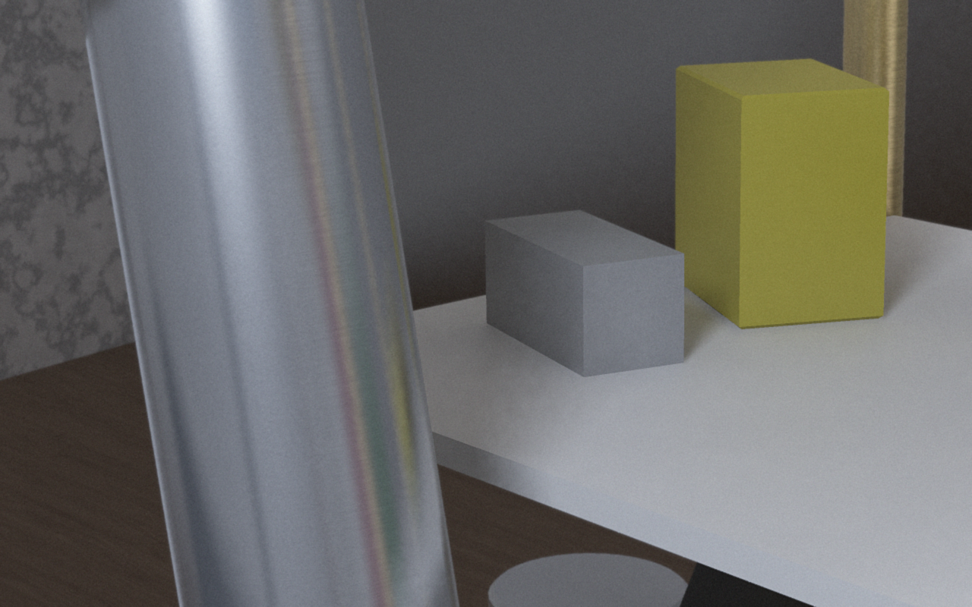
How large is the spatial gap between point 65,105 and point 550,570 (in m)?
3.865

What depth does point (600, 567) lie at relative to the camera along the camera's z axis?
85.1cm

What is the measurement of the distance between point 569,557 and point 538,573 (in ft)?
0.066

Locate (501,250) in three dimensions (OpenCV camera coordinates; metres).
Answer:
(0.004, -0.013, 0.577)

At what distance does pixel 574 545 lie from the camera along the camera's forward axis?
11.885 ft

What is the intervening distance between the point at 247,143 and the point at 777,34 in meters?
3.597

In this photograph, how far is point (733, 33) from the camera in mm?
3979

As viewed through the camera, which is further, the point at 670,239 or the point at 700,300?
the point at 670,239

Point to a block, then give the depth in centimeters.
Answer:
(781, 191), 57.3 centimeters

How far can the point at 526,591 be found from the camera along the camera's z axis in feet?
2.723

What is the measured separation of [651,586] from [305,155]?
18.33 inches

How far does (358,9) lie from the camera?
407mm

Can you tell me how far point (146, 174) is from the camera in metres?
0.396

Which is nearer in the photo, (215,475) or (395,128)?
(215,475)

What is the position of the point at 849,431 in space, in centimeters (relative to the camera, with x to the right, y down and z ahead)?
(7.7, 2.7, 49.9)

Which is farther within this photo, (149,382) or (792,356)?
(792,356)

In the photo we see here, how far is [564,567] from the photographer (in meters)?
0.852

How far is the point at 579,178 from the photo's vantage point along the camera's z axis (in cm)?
425.8
